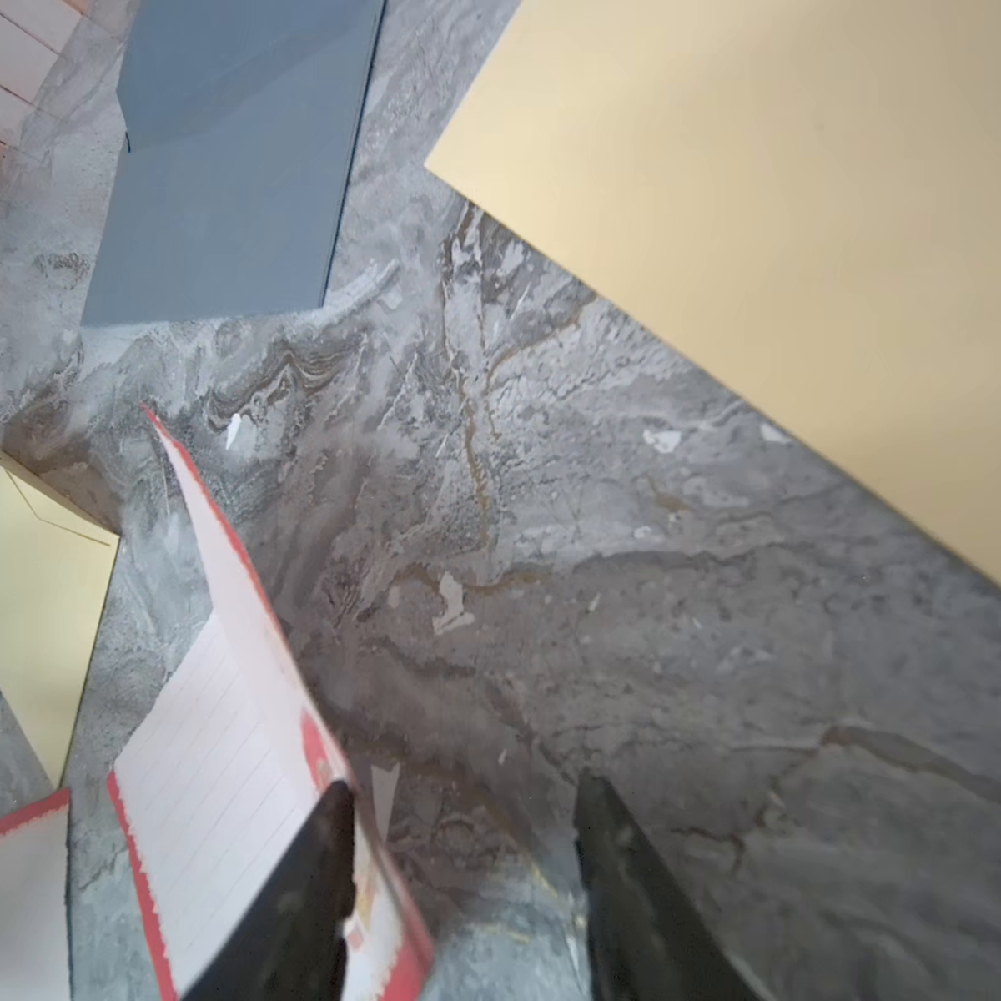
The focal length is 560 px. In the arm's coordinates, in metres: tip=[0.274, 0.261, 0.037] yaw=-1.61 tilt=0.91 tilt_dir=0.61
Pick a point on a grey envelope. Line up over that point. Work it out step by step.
Grey envelope: at (245, 77)
Where the gripper would land: (554, 781)
Gap right in the image ≈ -0.141 m
Gap up in the image ≈ 0.249 m
Image right, in the arm's axes = (cos(yaw), sin(yaw)) = (cos(-1.61), sin(-1.61)) = (-0.039, -0.999)
Image up, in the arm's axes = (-sin(yaw), cos(yaw)) = (0.999, -0.039)
Move = gap right × image right + gap up × image up = -0.141 × (-0.039, -0.999) + 0.249 × (0.999, -0.039) = (0.254, 0.131) m
Target = tip + move = (0.274, 0.261) + (0.254, 0.131) = (0.528, 0.392) m
Distance to move = √(0.254² + 0.131²) = 0.286 m
Lined up before the move (within 0.02 m)? 0.286 ≥ 0.02, so no
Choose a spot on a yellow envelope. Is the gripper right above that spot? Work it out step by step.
Yellow envelope: at (45, 554)
Where the gripper would land: (554, 781)
Gap right in the image ≈ -0.309 m
Gap up in the image ≈ 0.064 m
Image right, in the arm's axes = (cos(yaw), sin(yaw)) = (cos(-1.61), sin(-1.61)) = (-0.039, -0.999)
Image up, in the arm's axes = (-sin(yaw), cos(yaw)) = (0.999, -0.039)
Move = gap right × image right + gap up × image up = -0.309 × (-0.039, -0.999) + 0.064 × (0.999, -0.039) = (0.076, 0.306) m
Target = tip + move = (0.274, 0.261) + (0.076, 0.306) = (0.350, 0.567) m
Distance to move = √(0.076² + 0.306²) = 0.315 m
Lined up (within 0.02 m)? 0.315 ≥ 0.02, so no
